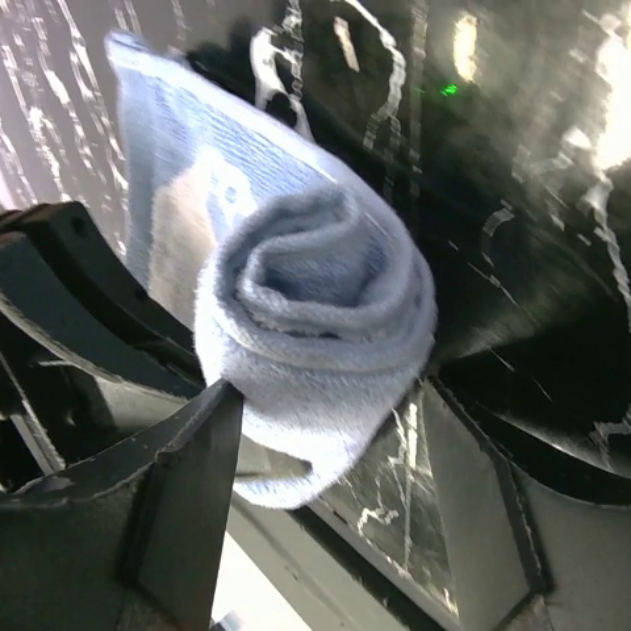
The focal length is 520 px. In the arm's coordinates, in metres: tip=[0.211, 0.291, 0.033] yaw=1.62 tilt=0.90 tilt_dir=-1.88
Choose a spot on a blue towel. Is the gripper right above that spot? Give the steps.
Blue towel: pixel (313, 292)
Spot straight below the gripper: (388, 356)
Error right in the picture ≈ 0.002 m
Error up in the picture ≈ 0.036 m
Picture right, in the arm's axes = (cos(yaw), sin(yaw)) = (cos(1.62), sin(1.62)) = (-0.049, 0.999)
Picture up, in the arm's axes = (-sin(yaw), cos(yaw)) = (-0.999, -0.049)
Move = error right × picture right + error up × picture up = 0.002 × (-0.049, 0.999) + 0.036 × (-0.999, -0.049) = (-0.036, 0.000) m
Goal = tip + move = (0.211, 0.291) + (-0.036, 0.000) = (0.175, 0.291) m
Distance to move = √((-0.036)² + 0.000²) = 0.036 m
Lined up (within 0.02 m)? 0.036 ≥ 0.02, so no
